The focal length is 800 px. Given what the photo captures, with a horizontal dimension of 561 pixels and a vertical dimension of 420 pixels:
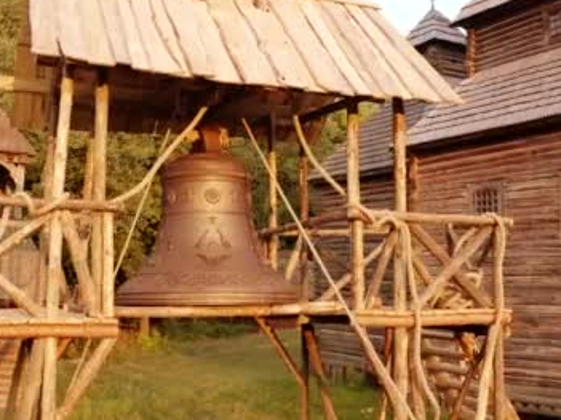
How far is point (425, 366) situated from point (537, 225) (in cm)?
412

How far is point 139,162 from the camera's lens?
31.4m

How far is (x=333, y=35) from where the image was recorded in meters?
8.11

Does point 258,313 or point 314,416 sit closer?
point 258,313

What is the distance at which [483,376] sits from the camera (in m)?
7.53

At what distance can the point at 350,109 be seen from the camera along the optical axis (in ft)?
26.0

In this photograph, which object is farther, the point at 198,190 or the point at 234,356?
the point at 234,356

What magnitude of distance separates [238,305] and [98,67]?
2.45 m

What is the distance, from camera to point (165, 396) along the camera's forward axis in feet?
67.1

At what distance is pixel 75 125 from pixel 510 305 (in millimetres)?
11392

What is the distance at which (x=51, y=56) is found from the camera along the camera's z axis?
618cm

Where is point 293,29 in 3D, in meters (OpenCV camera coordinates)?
(0.12, -1.80, 7.96)

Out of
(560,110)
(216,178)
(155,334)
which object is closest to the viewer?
(216,178)

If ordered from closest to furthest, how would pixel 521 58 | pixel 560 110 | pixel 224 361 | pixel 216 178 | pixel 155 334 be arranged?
pixel 216 178
pixel 560 110
pixel 521 58
pixel 224 361
pixel 155 334

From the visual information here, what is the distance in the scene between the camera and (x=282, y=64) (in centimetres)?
723

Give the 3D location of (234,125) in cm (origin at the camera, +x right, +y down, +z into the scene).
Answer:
(-59, -108, 1017)

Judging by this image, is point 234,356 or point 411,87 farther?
point 234,356

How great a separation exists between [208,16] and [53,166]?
2.22 m

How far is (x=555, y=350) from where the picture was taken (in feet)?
54.5

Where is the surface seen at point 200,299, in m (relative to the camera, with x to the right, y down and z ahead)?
(-0.71, 0.79, 7.01)

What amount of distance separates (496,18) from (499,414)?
1469 centimetres

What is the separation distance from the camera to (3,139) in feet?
66.9

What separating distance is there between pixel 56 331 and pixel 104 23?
2732mm
